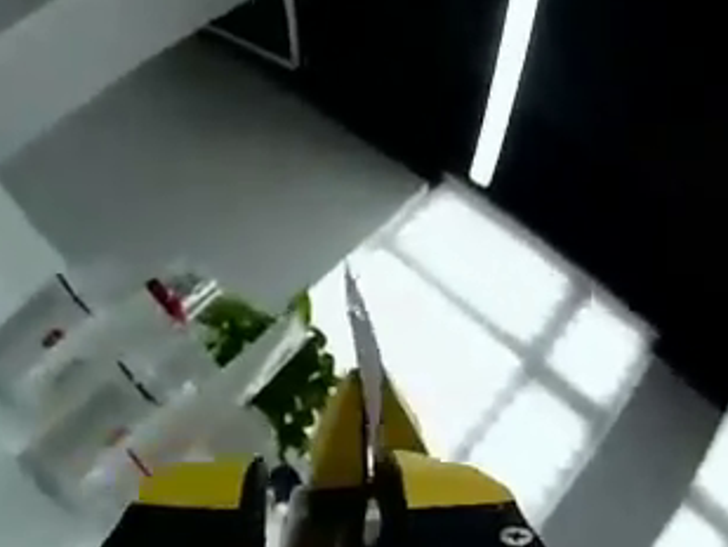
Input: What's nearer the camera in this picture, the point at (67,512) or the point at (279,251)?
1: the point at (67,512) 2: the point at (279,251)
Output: 1
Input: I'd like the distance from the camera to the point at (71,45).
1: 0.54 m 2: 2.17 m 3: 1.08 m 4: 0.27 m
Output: 2
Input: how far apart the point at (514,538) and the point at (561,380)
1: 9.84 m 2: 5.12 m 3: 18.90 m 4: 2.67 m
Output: 4
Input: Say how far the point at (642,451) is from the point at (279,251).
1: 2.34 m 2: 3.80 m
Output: 1
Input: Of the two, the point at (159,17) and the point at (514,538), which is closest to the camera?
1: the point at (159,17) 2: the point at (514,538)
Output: 2
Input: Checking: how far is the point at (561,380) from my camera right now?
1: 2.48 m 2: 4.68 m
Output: 1
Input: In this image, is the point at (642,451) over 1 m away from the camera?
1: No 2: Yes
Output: 2
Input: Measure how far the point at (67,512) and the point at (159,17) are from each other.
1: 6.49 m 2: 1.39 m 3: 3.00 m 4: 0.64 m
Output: 3
